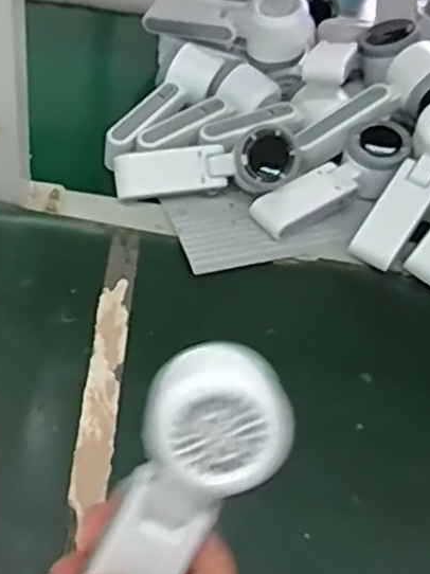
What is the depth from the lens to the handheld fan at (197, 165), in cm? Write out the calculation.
Edges: (115, 190), (299, 151)
Real span across the view ≈ 17.2 cm
Span in pixels = √((299 - 115)² + (190 - 151)²) = 188 px
Focal length ≈ 710 px
Depth = focal length × real span / span in pixels = 710 × 17.2 / 188 = 65.0 cm
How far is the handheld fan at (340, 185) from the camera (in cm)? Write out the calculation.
Edges: (266, 233), (410, 133)
Real span across the view ≈ 16.2 cm
Span in pixels = √((410 - 266)² + (233 - 133)²) = 175 px
Depth = focal length × real span / span in pixels = 710 × 16.2 / 175 = 65.7 cm
